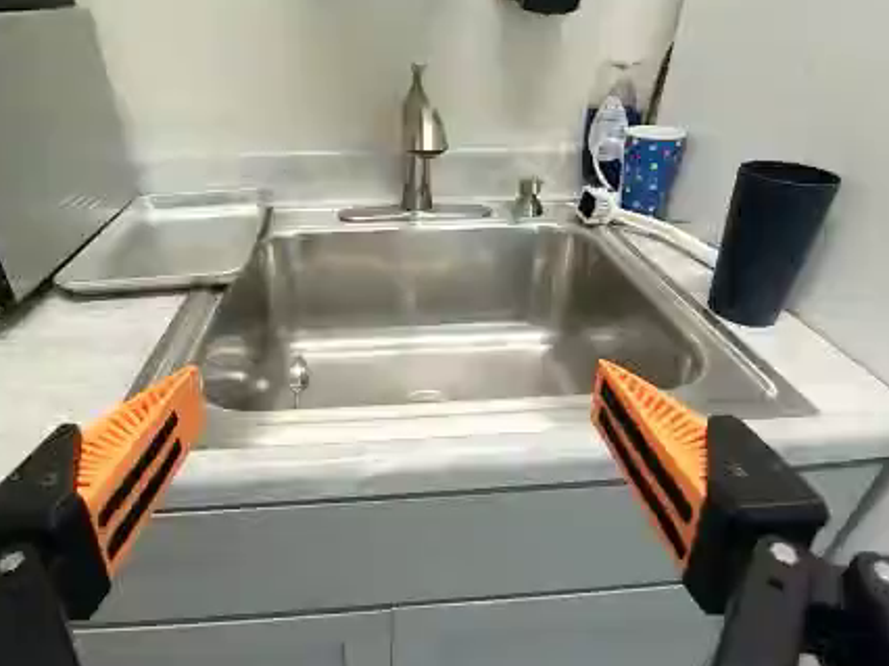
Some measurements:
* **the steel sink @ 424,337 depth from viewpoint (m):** 0.86
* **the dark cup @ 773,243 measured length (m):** 0.18
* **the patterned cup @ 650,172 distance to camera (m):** 0.77
